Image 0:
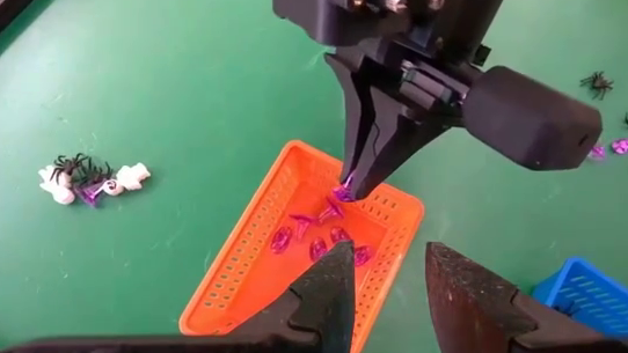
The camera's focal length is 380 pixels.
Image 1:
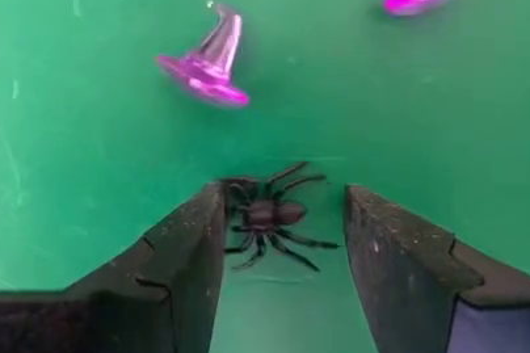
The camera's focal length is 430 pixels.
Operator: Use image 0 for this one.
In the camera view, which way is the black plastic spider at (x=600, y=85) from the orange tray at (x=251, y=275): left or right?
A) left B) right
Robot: B
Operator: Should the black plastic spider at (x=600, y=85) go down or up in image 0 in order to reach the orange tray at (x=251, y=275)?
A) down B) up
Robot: A
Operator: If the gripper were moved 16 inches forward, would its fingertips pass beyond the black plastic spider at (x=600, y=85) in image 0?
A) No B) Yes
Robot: B
